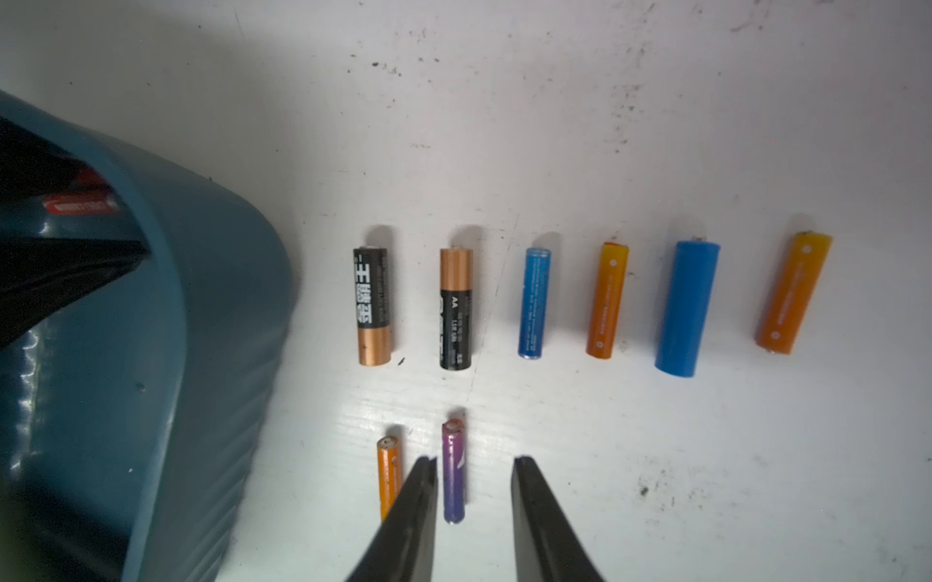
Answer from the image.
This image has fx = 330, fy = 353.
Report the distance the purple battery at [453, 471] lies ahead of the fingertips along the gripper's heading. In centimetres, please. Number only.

4

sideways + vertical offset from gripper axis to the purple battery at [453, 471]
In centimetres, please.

left by 1, down by 5

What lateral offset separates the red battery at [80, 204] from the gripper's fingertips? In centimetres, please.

left by 17

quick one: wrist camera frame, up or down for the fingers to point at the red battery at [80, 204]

up

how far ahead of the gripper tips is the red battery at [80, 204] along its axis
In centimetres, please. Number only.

7

